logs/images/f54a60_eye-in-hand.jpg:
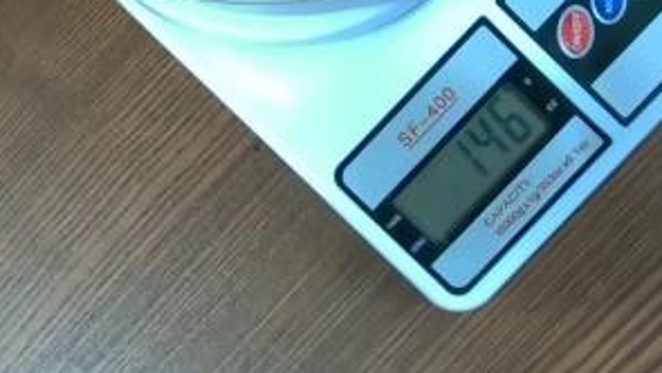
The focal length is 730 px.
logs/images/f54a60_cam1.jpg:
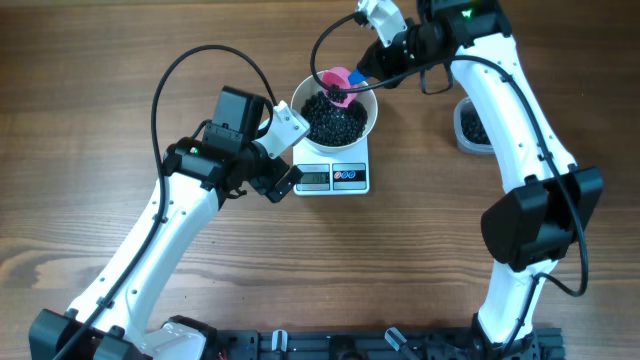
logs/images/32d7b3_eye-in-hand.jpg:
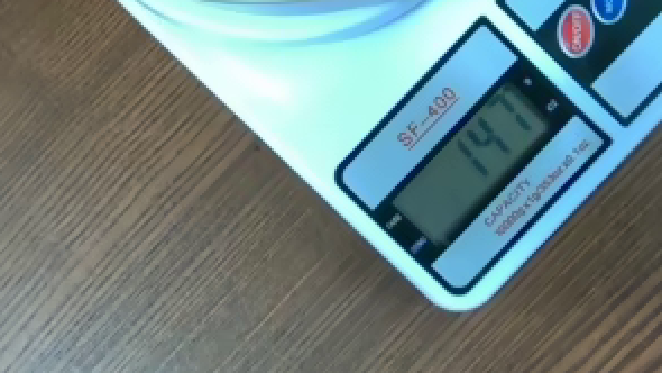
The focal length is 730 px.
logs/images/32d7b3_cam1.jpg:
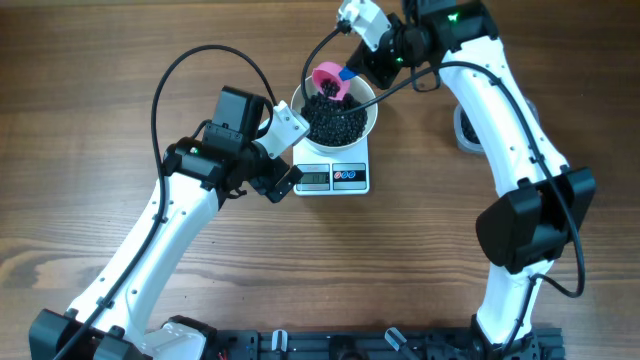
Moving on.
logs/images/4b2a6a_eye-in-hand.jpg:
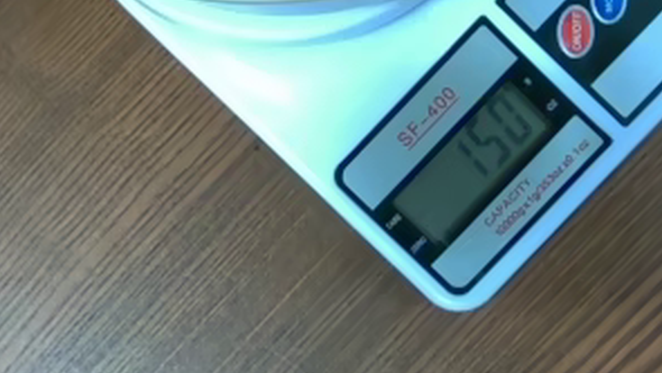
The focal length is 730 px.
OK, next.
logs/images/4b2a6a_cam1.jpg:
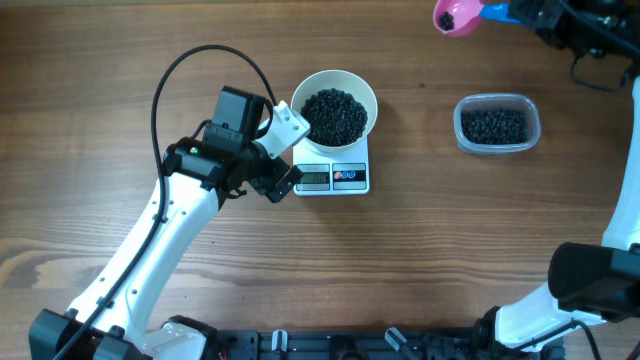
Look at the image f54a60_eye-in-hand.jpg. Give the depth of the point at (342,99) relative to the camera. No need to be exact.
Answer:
The camera is 22 centimetres from the point at (342,99).
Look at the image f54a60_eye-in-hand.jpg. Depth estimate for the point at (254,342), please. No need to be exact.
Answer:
Close to 25 centimetres.
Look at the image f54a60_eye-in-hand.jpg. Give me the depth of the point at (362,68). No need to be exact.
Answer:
It's 22 centimetres away.
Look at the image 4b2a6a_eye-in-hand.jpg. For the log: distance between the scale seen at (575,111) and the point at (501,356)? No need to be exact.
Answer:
About 8 centimetres, straight-line.
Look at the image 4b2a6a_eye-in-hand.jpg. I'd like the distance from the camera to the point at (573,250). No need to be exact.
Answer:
Roughly 24 centimetres from the viewpoint.
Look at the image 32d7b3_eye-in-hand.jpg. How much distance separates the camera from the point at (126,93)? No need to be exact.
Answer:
Approximately 25 centimetres.
